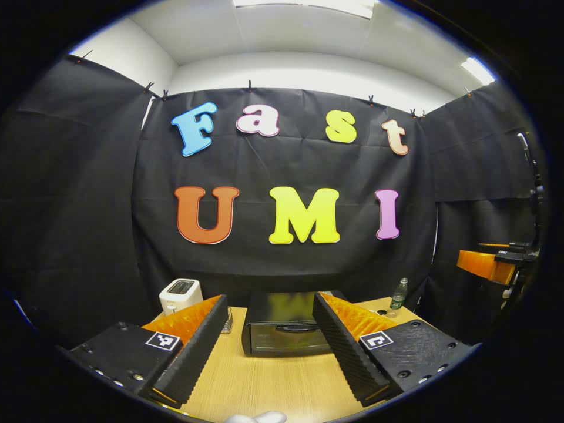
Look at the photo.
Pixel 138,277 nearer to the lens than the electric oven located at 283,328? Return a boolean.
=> False
